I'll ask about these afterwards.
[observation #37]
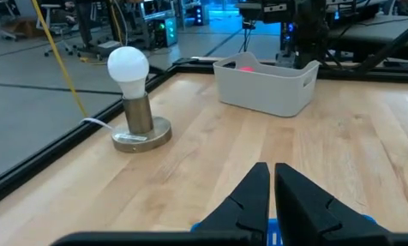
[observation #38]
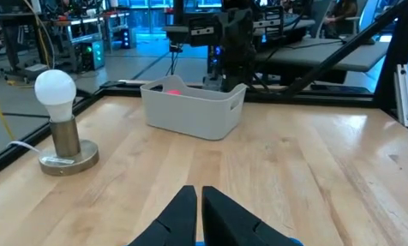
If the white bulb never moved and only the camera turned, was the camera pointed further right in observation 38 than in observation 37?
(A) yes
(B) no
A
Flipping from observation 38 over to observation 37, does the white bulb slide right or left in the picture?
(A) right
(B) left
A
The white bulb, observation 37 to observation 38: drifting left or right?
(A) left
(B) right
A
